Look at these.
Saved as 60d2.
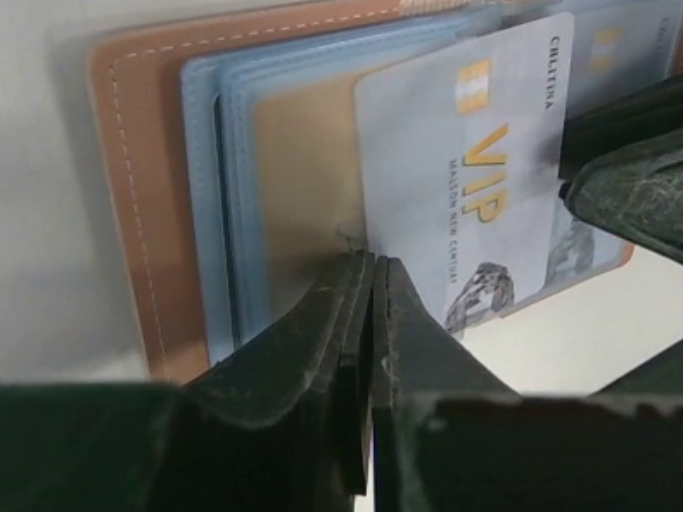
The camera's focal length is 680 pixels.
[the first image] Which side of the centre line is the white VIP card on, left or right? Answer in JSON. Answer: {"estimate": "right"}
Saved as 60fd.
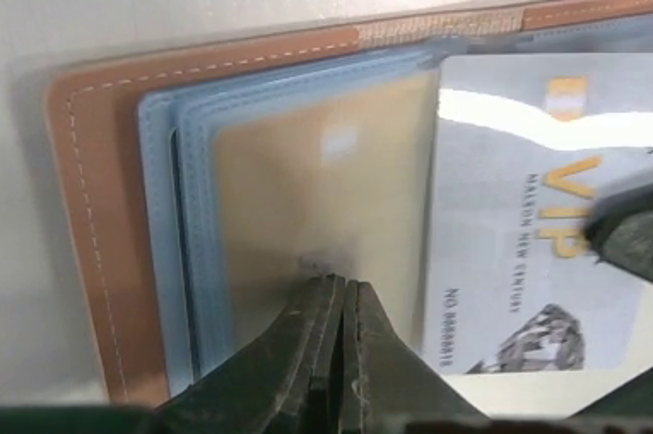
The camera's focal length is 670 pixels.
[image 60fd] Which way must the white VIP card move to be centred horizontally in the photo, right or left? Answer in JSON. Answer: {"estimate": "left"}
